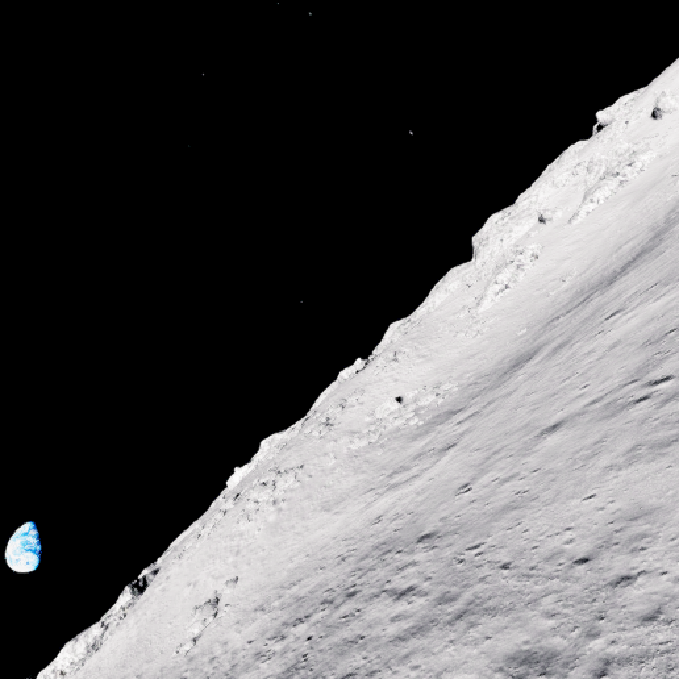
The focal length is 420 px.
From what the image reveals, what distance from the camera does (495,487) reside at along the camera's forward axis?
16.4m

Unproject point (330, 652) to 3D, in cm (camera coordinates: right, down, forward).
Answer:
(-32, 1050, 1449)

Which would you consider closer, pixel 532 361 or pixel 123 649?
pixel 532 361

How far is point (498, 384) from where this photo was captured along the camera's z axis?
28.9 m

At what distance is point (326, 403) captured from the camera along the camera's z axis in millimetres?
55019

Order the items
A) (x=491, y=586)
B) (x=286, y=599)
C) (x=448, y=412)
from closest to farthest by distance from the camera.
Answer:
(x=491, y=586)
(x=286, y=599)
(x=448, y=412)

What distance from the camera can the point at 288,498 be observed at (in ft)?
120

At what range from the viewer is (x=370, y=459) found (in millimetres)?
33497

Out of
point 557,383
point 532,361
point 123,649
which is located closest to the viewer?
point 557,383

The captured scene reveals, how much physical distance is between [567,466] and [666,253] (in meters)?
19.6

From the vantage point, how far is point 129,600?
42902 millimetres

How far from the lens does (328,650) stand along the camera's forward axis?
1470cm

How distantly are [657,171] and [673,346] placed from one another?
134 ft

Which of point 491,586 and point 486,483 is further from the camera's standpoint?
point 486,483

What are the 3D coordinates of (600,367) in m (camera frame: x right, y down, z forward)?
(11.37, 1.22, 19.01)

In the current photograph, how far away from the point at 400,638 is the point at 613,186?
5445 centimetres

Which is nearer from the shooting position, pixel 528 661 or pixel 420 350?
pixel 528 661

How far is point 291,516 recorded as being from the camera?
110ft

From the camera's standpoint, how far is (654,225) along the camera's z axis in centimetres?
3580

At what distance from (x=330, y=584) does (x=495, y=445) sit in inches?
393

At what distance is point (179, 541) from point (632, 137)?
79250 mm

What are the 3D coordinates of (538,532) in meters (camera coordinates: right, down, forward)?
(5.56, 5.40, 12.26)

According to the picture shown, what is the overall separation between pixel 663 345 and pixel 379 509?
15668 millimetres
